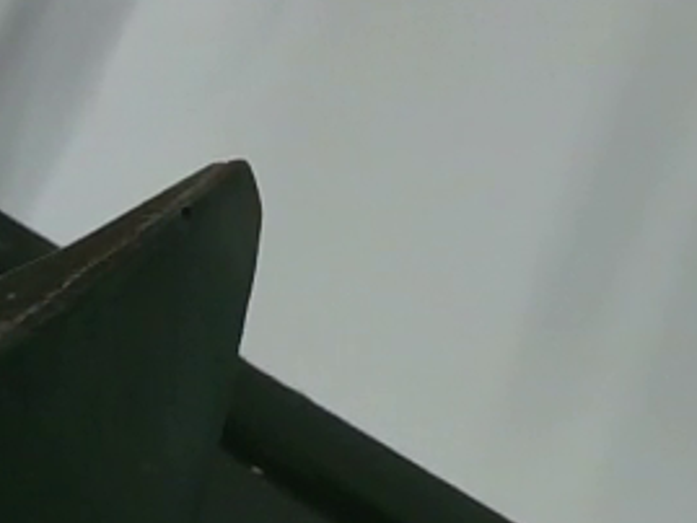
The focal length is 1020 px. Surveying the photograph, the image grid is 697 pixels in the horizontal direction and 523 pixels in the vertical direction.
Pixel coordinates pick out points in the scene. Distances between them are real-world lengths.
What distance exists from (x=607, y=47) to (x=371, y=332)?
0.150 m

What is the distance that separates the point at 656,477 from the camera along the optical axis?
0.335 m

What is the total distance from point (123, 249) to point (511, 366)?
28.1 centimetres

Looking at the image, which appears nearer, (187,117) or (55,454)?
(55,454)

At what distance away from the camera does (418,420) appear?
1.311 ft

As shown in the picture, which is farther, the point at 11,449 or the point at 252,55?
the point at 252,55

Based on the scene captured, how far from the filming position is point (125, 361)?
0.115 meters

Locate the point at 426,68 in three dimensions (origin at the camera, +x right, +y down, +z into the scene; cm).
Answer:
(3.4, -8.4, 44.1)

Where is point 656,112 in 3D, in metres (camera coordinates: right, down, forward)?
(0.115, -0.056, 0.367)

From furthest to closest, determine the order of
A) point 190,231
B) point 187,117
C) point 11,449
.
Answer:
1. point 187,117
2. point 190,231
3. point 11,449

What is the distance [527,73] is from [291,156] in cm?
12.3

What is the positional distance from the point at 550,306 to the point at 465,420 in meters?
0.054

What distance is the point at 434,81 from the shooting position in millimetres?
437

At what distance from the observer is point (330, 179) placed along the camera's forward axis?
0.459 m

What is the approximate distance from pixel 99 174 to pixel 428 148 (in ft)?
0.677

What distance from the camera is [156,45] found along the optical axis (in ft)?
1.835

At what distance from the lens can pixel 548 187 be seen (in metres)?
0.388

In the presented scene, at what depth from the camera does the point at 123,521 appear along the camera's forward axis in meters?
0.117

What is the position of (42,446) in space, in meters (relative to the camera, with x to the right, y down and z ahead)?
(-0.027, 0.017, 0.100)

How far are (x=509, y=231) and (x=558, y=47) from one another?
7.8cm

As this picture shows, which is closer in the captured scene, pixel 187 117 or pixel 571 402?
pixel 571 402

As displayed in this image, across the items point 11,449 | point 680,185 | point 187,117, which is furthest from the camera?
point 187,117

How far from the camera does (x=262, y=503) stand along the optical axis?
437mm
